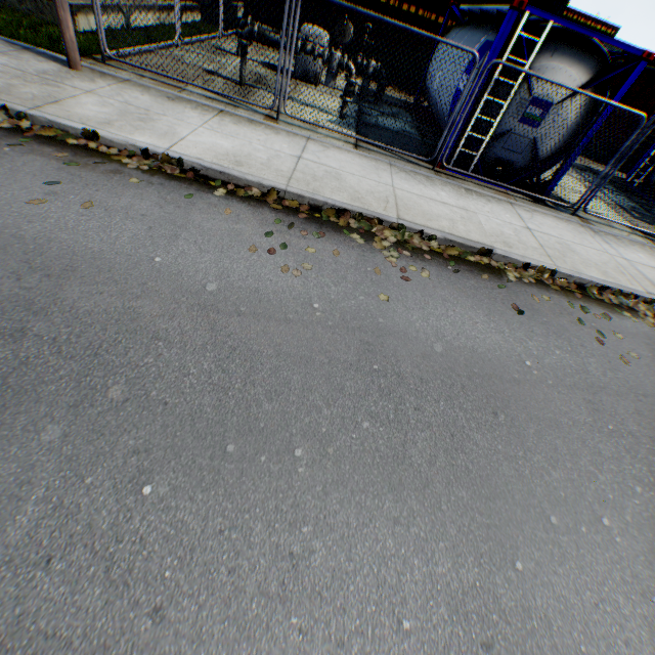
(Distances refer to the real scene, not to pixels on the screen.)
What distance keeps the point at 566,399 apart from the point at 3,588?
15.8ft

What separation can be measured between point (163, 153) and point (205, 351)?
3703 millimetres

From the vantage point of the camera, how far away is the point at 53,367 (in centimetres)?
246

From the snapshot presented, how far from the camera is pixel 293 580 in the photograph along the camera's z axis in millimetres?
1959

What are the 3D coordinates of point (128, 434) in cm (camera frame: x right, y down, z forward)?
(-139, 74, 228)

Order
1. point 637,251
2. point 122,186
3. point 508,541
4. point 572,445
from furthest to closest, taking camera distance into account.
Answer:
point 637,251 > point 122,186 > point 572,445 > point 508,541

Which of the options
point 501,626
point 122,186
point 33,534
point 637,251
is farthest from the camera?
point 637,251

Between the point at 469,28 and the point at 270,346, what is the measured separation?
38.5 ft

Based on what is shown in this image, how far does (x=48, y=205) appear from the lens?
12.2 feet

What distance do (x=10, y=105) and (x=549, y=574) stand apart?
8.18 meters

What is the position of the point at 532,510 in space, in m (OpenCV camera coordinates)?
(1.67, 1.49, 2.67)

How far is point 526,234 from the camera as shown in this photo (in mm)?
6426

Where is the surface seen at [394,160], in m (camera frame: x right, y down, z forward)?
(1.55, -3.87, 7.57)

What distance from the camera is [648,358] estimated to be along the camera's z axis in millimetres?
4773

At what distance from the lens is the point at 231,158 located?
17.6 ft

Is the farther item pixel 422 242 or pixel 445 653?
pixel 422 242

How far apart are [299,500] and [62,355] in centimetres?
213

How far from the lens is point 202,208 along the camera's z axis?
448 centimetres

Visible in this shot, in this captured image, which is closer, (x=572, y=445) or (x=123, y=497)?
(x=123, y=497)

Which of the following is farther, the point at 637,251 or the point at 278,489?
the point at 637,251

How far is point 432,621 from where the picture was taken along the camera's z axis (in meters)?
2.00

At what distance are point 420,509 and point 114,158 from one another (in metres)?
5.86

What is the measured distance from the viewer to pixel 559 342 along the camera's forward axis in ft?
14.7
